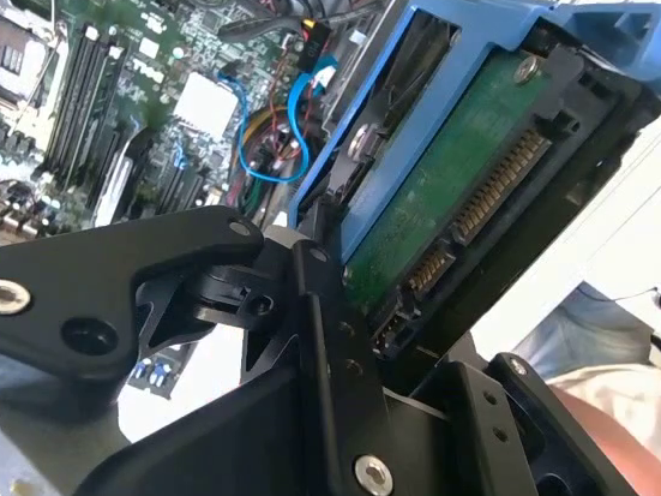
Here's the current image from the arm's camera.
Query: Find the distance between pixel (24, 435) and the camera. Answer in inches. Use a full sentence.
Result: From the look of it, pixel (24, 435) is 2.4 inches from the camera.
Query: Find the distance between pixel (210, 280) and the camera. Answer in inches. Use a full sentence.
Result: From the look of it, pixel (210, 280) is 4.0 inches from the camera.
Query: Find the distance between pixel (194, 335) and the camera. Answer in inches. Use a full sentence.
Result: From the look of it, pixel (194, 335) is 4.1 inches from the camera.
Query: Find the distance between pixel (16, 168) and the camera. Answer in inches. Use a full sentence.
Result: From the look of it, pixel (16, 168) is 18.2 inches from the camera.
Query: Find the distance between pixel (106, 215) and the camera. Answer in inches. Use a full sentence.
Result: From the look of it, pixel (106, 215) is 16.1 inches from the camera.
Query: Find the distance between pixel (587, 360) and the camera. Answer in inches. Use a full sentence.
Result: From the look of it, pixel (587, 360) is 34.5 inches from the camera.
